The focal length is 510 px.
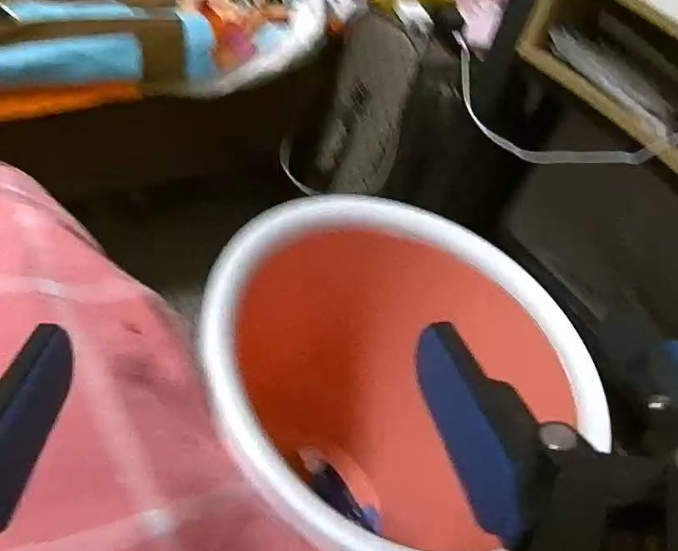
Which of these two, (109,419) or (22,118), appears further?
(22,118)

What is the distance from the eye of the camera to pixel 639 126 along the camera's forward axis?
510 millimetres

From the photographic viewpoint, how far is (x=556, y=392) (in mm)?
342

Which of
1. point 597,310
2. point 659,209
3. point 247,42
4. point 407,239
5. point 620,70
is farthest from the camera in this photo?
point 597,310

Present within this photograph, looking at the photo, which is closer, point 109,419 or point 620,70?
point 109,419

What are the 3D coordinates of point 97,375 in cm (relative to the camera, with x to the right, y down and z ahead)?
(-8.1, 3.7, 16.1)

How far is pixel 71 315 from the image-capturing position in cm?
17.3

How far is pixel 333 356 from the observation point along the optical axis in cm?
44.3

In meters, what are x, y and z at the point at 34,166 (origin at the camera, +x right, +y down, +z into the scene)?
(-0.383, -0.131, 0.554)

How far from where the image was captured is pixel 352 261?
1.245 feet

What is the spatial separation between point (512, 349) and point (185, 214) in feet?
1.958

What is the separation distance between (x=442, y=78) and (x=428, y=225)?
0.415 meters

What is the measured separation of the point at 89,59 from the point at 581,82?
2.007ft

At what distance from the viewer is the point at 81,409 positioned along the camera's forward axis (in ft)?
0.490

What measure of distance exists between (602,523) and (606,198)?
38.95 inches

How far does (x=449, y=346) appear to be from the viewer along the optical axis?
10.7cm

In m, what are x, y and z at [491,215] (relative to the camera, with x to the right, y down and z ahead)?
(0.324, -0.116, 1.045)

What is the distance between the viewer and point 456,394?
0.322 ft

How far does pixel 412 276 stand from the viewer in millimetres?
400

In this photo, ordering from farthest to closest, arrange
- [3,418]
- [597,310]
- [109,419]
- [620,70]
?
[597,310] > [620,70] > [109,419] > [3,418]

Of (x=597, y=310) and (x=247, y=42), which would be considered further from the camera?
(x=597, y=310)

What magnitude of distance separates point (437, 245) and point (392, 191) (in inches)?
17.05

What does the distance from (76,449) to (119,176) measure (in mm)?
602
